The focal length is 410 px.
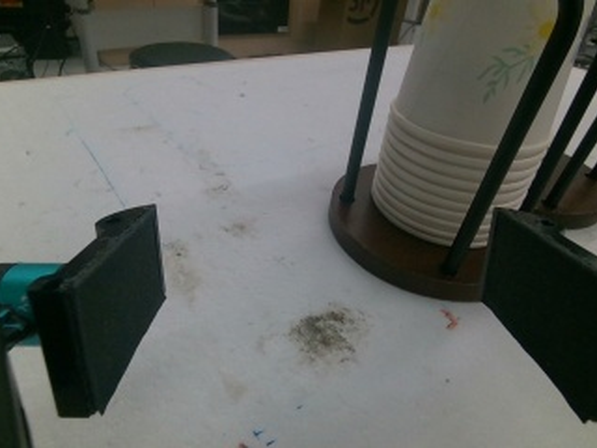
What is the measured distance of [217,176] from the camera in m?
0.246

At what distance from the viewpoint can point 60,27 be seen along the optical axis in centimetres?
178.1

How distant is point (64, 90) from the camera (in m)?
0.330

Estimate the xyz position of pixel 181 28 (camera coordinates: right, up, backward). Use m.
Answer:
(-0.517, 0.863, -1.766)

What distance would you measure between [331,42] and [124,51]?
52.95 inches

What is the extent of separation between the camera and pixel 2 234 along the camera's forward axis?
0.184 metres

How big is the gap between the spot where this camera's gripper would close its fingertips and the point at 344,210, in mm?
100

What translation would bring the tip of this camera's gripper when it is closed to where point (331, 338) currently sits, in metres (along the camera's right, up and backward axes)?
(0.007, -0.037, -0.043)

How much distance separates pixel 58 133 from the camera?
26.8 cm

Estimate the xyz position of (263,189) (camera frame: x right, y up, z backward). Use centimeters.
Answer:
(-2.1, 2.1, -24.0)

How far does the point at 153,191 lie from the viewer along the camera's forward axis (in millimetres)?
225

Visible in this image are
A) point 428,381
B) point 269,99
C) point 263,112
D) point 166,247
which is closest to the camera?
point 428,381

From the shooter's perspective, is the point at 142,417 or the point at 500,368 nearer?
the point at 142,417

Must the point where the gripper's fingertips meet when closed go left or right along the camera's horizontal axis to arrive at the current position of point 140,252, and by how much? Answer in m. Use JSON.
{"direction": "left", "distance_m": 0.042}

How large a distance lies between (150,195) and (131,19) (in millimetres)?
1723

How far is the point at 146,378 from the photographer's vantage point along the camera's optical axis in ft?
0.444

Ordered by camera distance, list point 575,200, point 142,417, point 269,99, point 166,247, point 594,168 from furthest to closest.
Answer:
1. point 269,99
2. point 594,168
3. point 575,200
4. point 166,247
5. point 142,417

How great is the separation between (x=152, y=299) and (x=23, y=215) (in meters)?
0.144

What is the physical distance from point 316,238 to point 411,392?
89 mm

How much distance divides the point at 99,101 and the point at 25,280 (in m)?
0.289

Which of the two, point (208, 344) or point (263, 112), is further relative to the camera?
point (263, 112)

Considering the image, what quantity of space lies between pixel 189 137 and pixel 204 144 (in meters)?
0.015

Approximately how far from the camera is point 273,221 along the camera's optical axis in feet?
0.706

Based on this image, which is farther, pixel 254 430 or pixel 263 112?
pixel 263 112

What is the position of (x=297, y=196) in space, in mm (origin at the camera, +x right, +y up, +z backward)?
(-1, 16, -237)

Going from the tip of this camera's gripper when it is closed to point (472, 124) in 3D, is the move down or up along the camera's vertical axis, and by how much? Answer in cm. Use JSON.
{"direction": "up", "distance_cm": 4.7}

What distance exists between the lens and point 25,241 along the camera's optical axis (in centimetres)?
18.2
